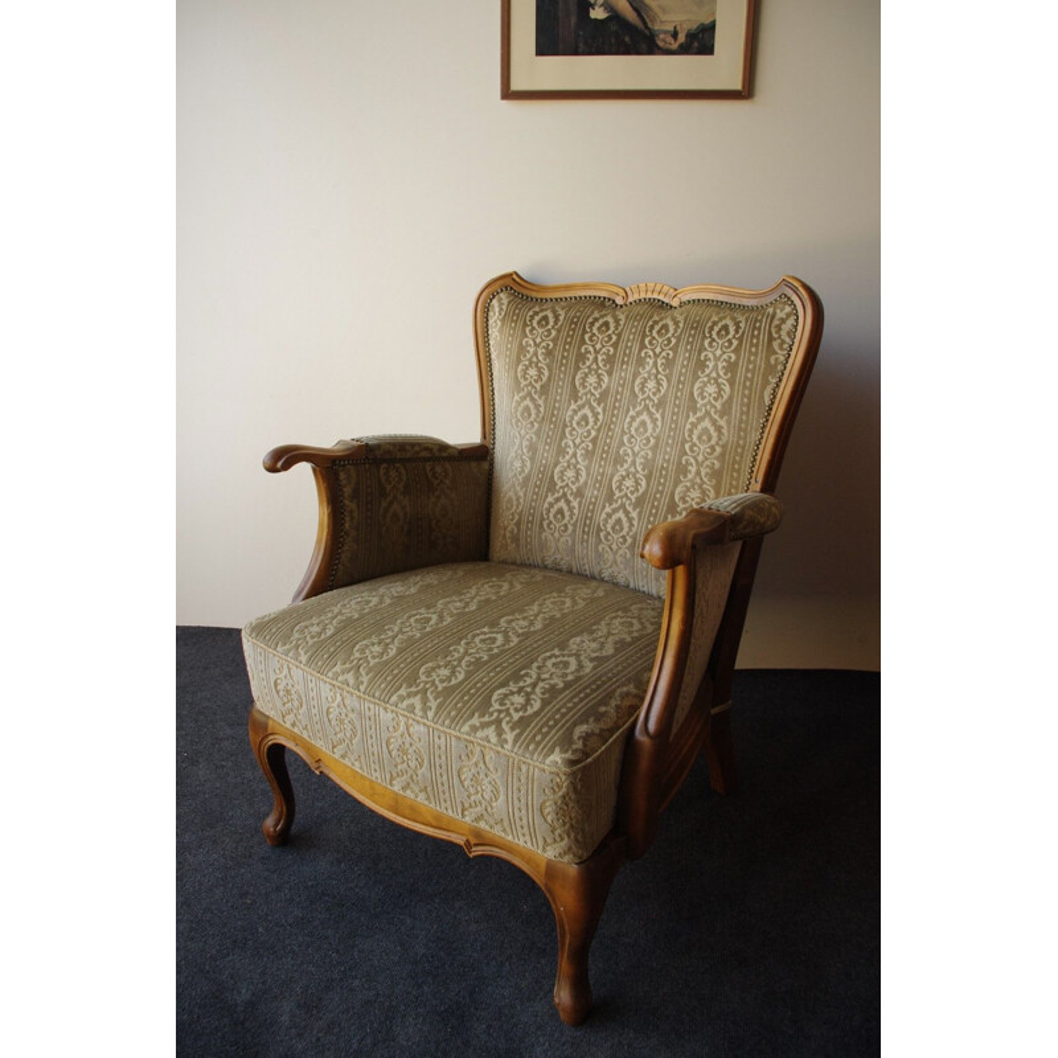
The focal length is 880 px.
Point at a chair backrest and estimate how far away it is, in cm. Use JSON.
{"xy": [630, 411], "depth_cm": 171.8}
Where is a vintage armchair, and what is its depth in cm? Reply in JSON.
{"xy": [545, 586], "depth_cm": 160.6}
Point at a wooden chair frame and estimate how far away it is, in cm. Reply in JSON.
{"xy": [668, 675], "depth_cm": 124.0}
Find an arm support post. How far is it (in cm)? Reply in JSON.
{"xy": [684, 644], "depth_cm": 124.0}
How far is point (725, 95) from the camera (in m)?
1.974
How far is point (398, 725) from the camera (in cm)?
127.9
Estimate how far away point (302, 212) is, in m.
2.184
